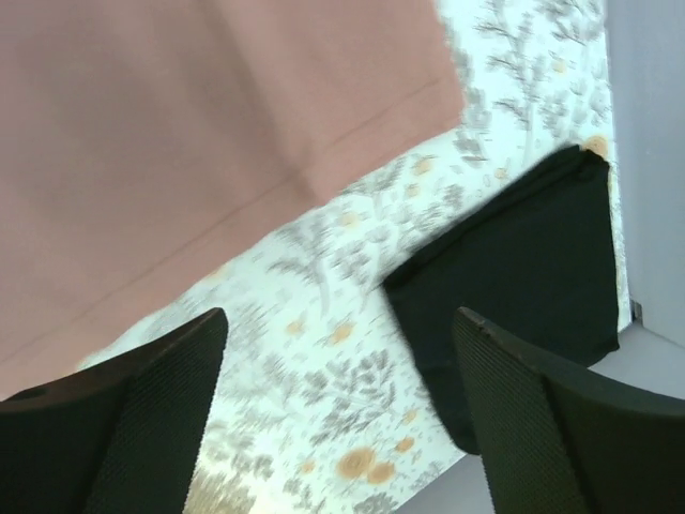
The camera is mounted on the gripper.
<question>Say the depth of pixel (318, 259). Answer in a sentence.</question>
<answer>Pixel (318, 259) is at a depth of 11.8in.</answer>
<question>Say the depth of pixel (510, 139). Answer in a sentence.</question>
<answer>Pixel (510, 139) is at a depth of 12.8in.</answer>
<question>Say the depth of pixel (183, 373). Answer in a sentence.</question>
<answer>Pixel (183, 373) is at a depth of 4.3in.</answer>
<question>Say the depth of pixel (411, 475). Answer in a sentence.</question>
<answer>Pixel (411, 475) is at a depth of 17.8in.</answer>
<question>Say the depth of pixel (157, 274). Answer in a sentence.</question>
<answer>Pixel (157, 274) is at a depth of 10.1in.</answer>
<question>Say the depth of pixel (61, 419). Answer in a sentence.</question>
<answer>Pixel (61, 419) is at a depth of 2.5in.</answer>
